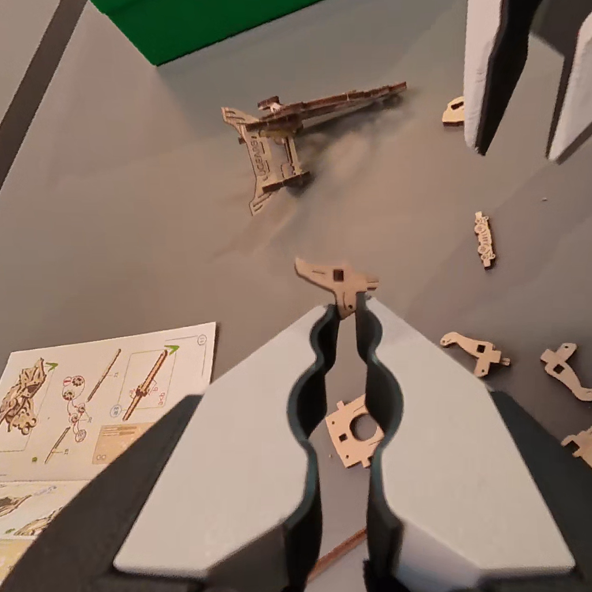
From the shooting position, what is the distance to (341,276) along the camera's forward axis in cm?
14.6

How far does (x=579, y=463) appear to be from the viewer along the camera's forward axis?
0.071 metres

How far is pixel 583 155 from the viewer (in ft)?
0.751

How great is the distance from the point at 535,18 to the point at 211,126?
266 millimetres

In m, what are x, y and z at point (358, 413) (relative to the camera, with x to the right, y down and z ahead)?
(0.031, 0.056, 0.212)

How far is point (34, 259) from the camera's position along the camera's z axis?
0.385 meters

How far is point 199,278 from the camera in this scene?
0.990ft

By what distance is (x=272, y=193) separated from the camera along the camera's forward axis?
28.4 centimetres

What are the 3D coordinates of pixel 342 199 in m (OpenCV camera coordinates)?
(0.030, -0.055, 0.283)

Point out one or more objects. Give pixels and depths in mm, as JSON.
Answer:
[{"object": "open instruction booklet", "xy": [92, 398], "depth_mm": 289}, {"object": "half-built wooden model", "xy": [289, 134], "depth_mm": 288}]

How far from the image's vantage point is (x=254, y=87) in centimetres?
36.8

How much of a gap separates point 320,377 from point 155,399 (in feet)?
0.628

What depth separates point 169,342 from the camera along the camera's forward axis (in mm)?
286

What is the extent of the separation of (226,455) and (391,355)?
0.144 feet
